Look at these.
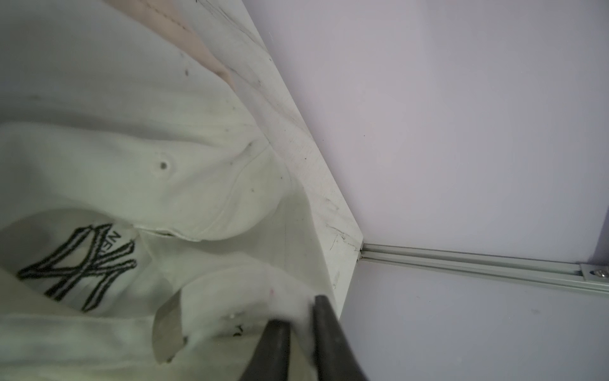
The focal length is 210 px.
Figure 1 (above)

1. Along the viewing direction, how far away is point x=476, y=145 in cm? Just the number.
29.4
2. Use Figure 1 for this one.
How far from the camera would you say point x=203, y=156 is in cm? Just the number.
9.1
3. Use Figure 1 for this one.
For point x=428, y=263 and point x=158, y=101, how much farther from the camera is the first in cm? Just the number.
39.0
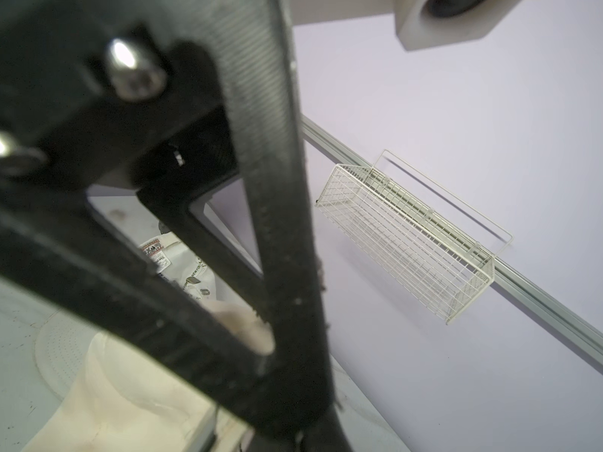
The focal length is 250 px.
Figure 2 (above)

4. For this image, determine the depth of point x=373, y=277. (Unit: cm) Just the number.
58.2
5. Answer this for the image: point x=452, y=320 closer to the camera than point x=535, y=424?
Yes.
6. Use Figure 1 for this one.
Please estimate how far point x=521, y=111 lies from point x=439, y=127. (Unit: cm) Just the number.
8.2
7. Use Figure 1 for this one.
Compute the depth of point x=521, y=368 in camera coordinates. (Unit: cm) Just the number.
31.6
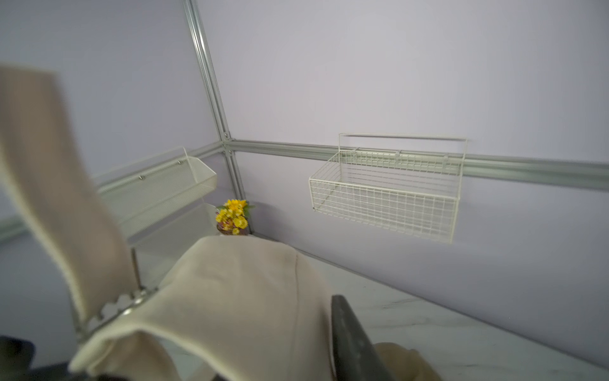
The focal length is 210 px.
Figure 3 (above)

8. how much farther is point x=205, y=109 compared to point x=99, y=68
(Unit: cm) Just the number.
23.6
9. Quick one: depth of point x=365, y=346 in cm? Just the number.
6.5
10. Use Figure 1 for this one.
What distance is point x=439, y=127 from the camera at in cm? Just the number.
30.1
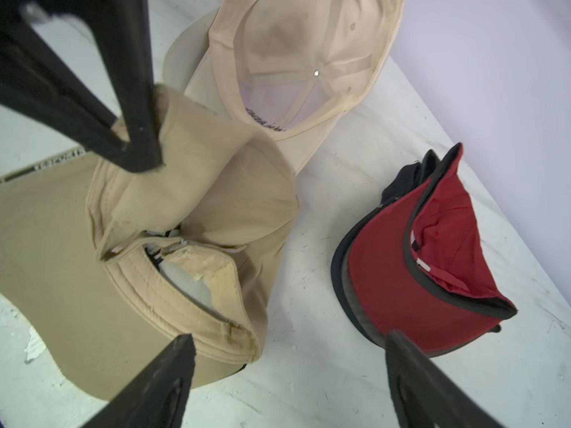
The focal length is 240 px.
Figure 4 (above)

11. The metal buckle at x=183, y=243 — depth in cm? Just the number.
19.5
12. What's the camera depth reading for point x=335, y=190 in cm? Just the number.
35.8
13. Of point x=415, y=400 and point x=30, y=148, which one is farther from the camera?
point x=30, y=148
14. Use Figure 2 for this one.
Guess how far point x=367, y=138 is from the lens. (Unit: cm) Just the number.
55.5
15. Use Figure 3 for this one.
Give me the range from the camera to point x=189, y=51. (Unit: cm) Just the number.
68.7
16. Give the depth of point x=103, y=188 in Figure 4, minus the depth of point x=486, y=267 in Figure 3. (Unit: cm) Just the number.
-36.3
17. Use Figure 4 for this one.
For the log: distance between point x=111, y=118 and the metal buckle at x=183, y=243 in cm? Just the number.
11.5
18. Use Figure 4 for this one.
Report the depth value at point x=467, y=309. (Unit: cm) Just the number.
27.9
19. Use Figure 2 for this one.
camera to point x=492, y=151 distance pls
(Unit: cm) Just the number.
43.3
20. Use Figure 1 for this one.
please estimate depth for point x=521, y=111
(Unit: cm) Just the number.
24.8
